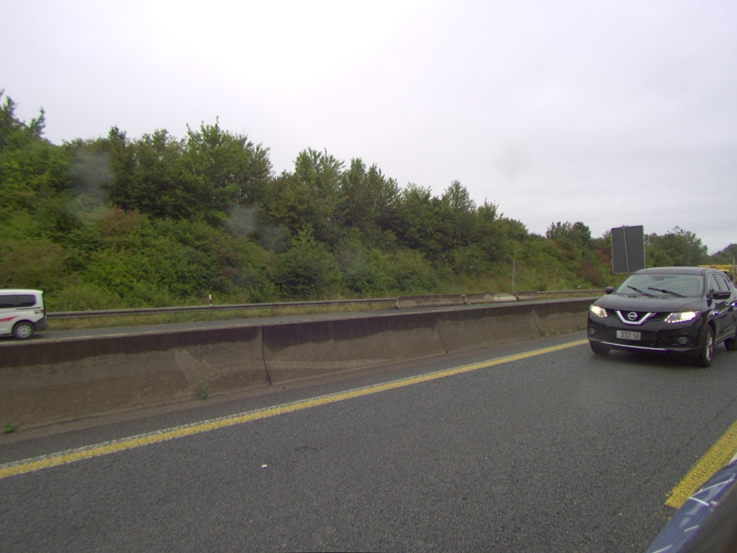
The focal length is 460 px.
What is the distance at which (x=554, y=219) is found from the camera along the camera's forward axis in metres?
81.2

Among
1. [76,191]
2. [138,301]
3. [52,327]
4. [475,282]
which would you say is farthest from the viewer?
[475,282]

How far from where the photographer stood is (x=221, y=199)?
128 feet

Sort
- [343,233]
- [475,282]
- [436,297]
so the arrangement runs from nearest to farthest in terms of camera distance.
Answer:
[436,297] < [343,233] < [475,282]

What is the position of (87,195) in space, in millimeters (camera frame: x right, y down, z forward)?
(-18069, -5007, 28193)

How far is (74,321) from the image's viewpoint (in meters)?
20.1

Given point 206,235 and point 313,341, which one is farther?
point 206,235

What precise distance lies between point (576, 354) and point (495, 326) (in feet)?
6.40

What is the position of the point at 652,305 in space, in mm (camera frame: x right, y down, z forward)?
(4818, 474, 8144)

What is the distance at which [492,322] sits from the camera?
10439mm

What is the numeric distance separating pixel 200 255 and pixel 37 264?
932 cm

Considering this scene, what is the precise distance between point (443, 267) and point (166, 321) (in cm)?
3191

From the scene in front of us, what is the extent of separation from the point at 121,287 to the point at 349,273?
732 inches

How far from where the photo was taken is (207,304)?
87.2 ft

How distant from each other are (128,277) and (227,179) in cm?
1741

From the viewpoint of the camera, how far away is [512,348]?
9.54 m

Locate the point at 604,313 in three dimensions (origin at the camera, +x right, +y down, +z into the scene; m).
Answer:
(4.30, 0.65, 8.70)

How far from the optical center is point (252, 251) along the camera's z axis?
31.6 m

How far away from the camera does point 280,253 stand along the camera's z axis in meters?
34.8

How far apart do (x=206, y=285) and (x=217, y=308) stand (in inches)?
193

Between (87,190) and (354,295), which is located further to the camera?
(354,295)

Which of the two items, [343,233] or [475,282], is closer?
[343,233]

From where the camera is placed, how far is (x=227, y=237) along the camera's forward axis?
3054 centimetres
